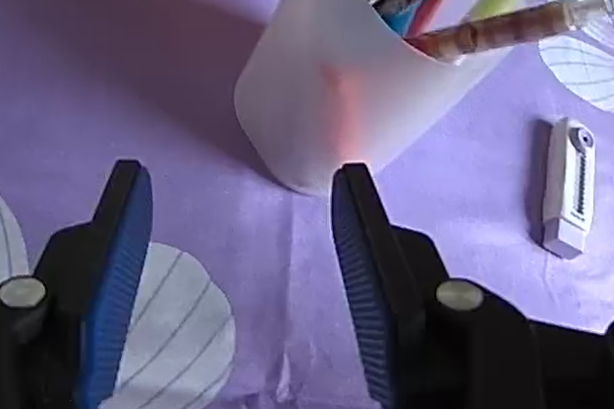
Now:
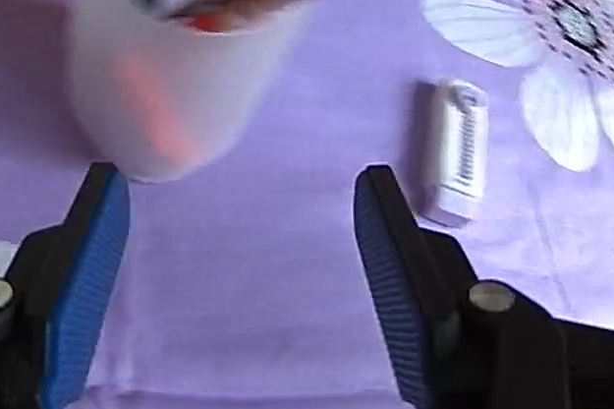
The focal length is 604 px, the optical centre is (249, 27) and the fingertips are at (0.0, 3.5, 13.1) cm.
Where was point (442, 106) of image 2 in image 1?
[563, 144]
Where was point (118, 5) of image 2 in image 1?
[359, 21]
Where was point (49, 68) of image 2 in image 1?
[210, 71]
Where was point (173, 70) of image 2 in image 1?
[381, 90]
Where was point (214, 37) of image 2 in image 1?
[440, 65]
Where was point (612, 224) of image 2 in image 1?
out of view
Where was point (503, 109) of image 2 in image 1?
[604, 151]
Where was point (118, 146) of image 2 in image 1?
[294, 158]
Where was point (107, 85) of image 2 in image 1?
[308, 97]
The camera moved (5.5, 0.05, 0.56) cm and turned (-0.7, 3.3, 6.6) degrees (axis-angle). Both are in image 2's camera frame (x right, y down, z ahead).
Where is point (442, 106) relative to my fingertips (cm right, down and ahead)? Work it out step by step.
In image 1: (563, 144)
Lens distortion: too large to triangulate
Depth by eye ≈ 27.5 cm
Right of the camera ≈ 9.2 cm
Down from the camera ≈ 3.7 cm
From the fingertips = (right, down, depth) - fingertips = (9.2, 3.7, 27.5) - (0.0, 3.5, 13.1) = (9.2, 0.2, 14.4) cm
Between the fingers? no
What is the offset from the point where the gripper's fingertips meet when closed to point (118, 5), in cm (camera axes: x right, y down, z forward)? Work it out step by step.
In image 1: (359, 21)
Lens distortion: small
With the camera's turn undone = (359, 21) rotated by (0.7, -3.3, -6.6) degrees = (322, 3)
Shift in x = 322 - 118 = 204 px
Pixels from centre = 322 - 249 = 73 px
Depth = (focal length * move right - pixels from centre * move ahead) / shift = (604 * 5.5 - 73 * 0.56) / 204 = (3322 - 40.88) / 204 = 3281.12 / 204 = 16.1 cm
Right of the camera = (x - centre x) * depth / focal length = (118 - 249) * 16.1 / 604 = -3.5 cm
Down from the camera = (y - centre y) * depth / focal length = (5 - 27) * 16.1 / 604 = -0.6 cm
From the fingertips = (right, down, depth) - fingertips = (-3.5, -0.6, 16.1) - (0.0, 3.5, 13.1) = (-3.5, -4.1, 3.0) cm
Between the fingers? no
